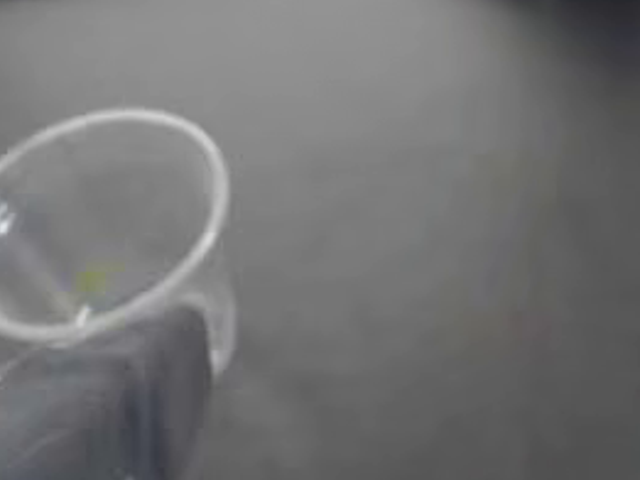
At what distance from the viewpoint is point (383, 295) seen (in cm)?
54.3

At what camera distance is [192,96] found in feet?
2.070

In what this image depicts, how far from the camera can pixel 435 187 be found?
1.863ft

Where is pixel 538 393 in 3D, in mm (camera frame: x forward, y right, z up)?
(502, 70, -50)

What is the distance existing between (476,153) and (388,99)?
48 millimetres

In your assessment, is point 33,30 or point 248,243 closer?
point 248,243

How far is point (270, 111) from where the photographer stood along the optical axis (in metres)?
0.614

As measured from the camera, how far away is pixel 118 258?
0.572 metres

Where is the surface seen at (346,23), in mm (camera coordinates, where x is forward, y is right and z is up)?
(635, 11, 88)

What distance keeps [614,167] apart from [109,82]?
0.217m

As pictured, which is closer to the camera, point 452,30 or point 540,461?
point 540,461

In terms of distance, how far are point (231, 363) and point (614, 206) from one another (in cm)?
14.3

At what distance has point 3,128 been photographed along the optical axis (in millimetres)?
647

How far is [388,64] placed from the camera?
61.3cm

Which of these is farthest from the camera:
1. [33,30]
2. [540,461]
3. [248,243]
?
[33,30]

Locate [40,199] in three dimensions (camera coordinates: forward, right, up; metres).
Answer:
(0.540, -0.094, 0.014)

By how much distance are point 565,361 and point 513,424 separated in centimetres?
2.9

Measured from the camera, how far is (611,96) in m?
0.574

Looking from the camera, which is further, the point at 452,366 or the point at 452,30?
the point at 452,30

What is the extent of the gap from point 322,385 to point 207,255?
6.4 cm

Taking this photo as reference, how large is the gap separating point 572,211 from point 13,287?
19.2 centimetres

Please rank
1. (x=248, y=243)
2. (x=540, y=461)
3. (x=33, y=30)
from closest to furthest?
(x=540, y=461), (x=248, y=243), (x=33, y=30)

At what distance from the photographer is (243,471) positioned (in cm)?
51.3
